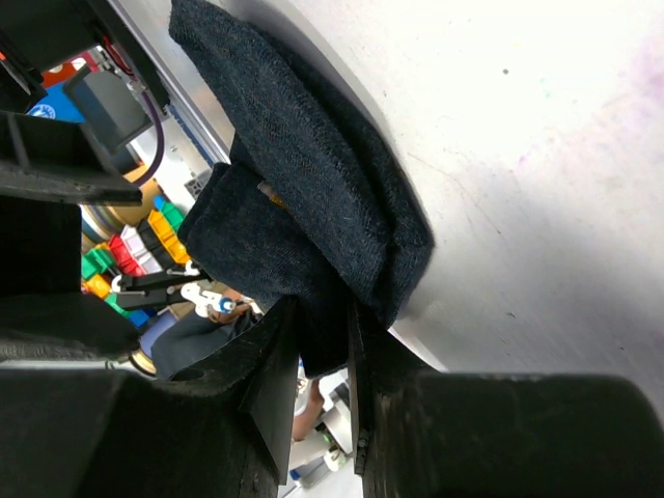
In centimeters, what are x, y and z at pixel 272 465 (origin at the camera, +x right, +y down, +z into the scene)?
(-1.4, 4.4, 8.2)

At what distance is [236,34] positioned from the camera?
3.23 inches

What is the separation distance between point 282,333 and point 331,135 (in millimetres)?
50

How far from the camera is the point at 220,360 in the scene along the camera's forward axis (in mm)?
83

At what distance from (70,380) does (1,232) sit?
0.170 metres

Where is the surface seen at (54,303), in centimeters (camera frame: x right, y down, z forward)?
(-11.5, 2.3, 16.1)

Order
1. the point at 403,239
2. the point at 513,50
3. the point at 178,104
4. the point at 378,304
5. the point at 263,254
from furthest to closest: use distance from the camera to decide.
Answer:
1. the point at 178,104
2. the point at 263,254
3. the point at 378,304
4. the point at 403,239
5. the point at 513,50

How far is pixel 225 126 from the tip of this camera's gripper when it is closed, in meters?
0.104

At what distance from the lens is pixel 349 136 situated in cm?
7.8

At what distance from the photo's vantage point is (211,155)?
1.010 feet

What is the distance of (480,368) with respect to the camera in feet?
0.345

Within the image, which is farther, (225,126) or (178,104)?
(178,104)

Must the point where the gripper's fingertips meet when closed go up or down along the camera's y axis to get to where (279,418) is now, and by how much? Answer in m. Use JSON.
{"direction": "down", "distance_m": 0.019}

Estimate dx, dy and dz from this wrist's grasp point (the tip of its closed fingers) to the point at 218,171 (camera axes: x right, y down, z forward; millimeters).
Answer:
(-39, -46, 0)

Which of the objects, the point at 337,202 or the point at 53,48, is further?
the point at 53,48

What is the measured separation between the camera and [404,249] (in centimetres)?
8.7

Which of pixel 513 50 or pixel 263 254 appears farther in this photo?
pixel 263 254

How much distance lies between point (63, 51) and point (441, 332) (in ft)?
1.141

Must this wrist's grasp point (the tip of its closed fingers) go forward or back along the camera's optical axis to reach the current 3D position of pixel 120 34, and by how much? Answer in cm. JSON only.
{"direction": "forward", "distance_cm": 12.5}

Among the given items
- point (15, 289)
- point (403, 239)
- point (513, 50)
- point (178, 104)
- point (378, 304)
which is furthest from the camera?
point (178, 104)

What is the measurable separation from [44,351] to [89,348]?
13 mm

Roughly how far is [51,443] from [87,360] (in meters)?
0.107

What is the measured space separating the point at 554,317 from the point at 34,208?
19.1 centimetres

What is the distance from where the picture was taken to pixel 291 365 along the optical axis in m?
0.107

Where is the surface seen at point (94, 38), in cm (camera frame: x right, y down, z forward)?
(-18.9, -16.0, 31.0)

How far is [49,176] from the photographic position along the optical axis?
113mm

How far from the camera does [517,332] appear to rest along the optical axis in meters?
0.076
